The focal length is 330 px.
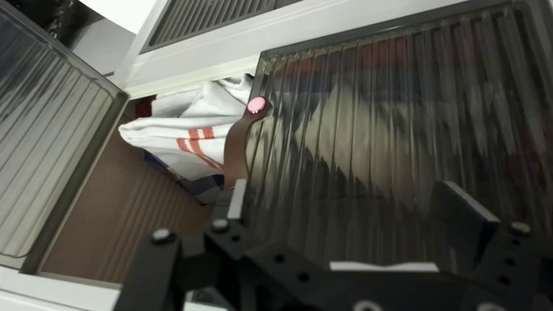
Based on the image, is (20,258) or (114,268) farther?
(114,268)

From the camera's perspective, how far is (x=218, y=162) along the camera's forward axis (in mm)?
383

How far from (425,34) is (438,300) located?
204mm

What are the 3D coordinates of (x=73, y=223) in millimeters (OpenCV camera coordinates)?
(-213, 72, 346)

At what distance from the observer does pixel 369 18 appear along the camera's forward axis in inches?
10.31

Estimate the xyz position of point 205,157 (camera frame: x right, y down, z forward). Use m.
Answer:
(-0.080, 0.002, 0.374)

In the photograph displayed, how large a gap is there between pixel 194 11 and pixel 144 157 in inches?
8.07

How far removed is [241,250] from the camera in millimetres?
102

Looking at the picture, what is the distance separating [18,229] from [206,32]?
275 millimetres

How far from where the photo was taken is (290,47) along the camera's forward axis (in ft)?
0.953

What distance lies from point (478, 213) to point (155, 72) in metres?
0.367

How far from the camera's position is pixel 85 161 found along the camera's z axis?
0.364 metres

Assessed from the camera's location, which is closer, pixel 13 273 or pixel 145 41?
pixel 13 273

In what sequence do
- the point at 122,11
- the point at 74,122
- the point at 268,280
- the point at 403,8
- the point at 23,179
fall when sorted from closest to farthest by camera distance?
the point at 268,280 < the point at 403,8 < the point at 23,179 < the point at 74,122 < the point at 122,11

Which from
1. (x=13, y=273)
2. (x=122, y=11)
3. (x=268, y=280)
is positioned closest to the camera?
(x=268, y=280)

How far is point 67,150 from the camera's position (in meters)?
0.350

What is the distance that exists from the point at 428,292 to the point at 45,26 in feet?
7.154

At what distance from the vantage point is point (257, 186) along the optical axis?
23.6 cm

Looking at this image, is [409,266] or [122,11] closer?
[409,266]

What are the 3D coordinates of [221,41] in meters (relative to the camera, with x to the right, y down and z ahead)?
(-0.060, -0.124, 0.355)

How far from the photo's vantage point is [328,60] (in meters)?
0.263

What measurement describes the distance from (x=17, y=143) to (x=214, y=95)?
190 mm

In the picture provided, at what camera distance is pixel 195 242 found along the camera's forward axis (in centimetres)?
11.5
